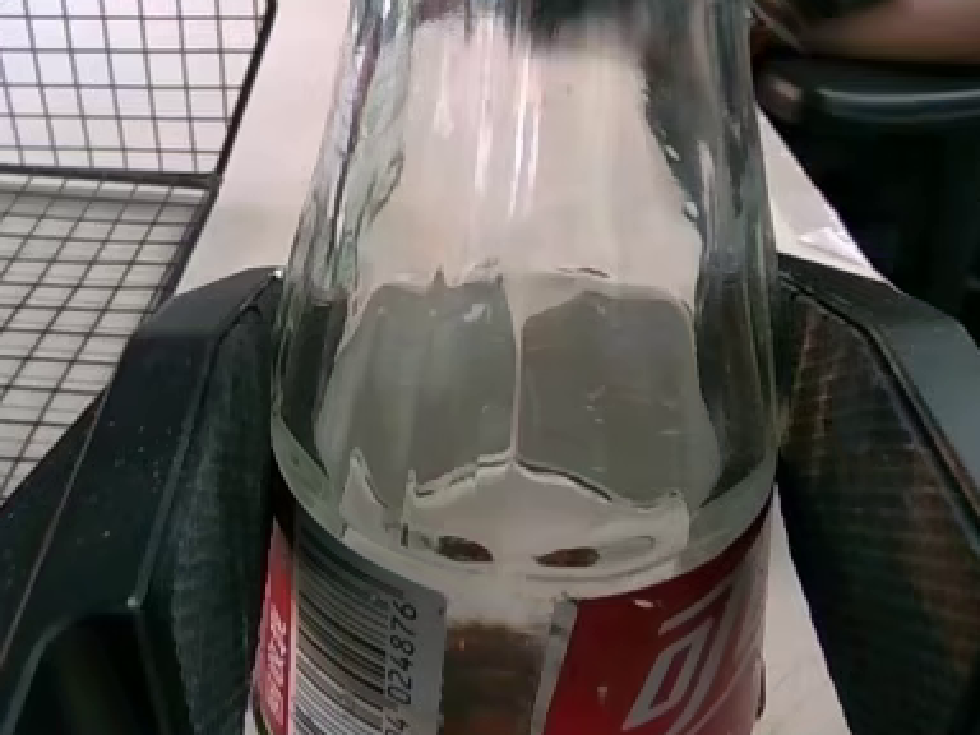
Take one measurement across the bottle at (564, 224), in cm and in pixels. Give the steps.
Real size ≈ 3.7 cm
Edges: (307, 209), (768, 237)
Size in the image = √((768 − 307)² + (237 − 209)²) = 462 px
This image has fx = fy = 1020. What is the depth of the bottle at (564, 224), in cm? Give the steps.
Depth = focal length × real size / size in the image = 1020 × 3.7 / 462 = 8.2 cm
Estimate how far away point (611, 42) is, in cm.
7.6
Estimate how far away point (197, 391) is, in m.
0.074
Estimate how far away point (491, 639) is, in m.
0.074
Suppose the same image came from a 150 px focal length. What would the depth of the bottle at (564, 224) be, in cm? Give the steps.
Depth = focal length × real size / size in the image = 150 × 3.7 / 462 = 1.2 cm
